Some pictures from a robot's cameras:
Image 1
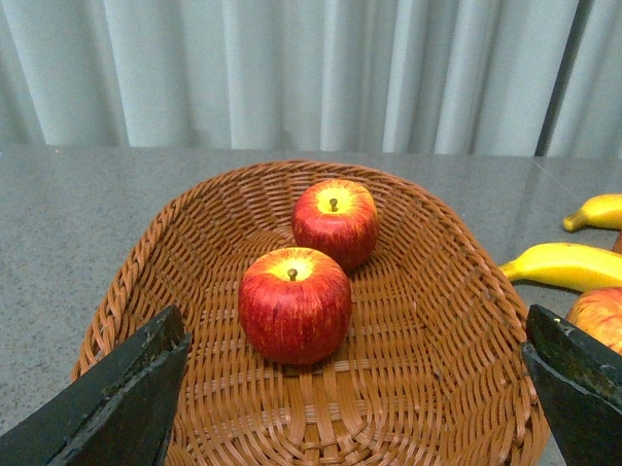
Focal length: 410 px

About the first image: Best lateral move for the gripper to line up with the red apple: right.
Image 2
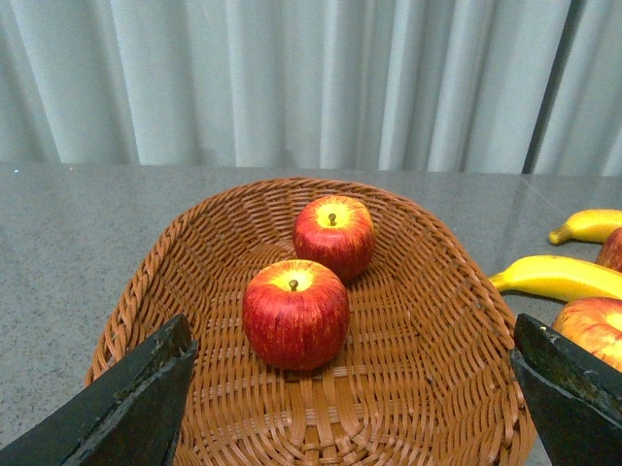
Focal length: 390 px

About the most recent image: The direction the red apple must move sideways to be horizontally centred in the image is left.
